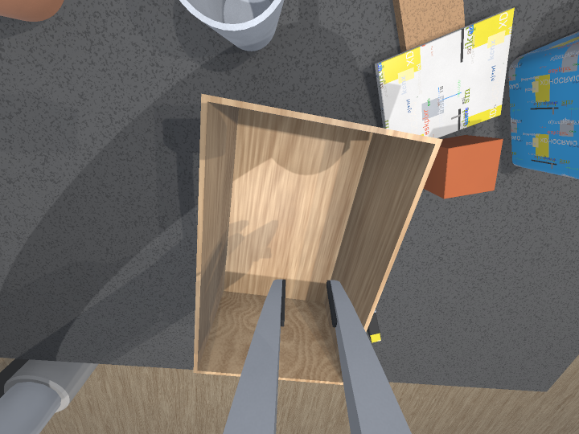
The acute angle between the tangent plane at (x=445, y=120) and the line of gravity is 80 degrees.
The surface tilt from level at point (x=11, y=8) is 84 degrees.
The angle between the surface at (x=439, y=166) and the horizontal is 90 degrees.
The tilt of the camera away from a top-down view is 23 degrees.
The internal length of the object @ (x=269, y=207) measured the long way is 22.3cm.
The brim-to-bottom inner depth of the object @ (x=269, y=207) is 10.7cm.
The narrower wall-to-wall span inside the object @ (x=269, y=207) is 13.6cm.
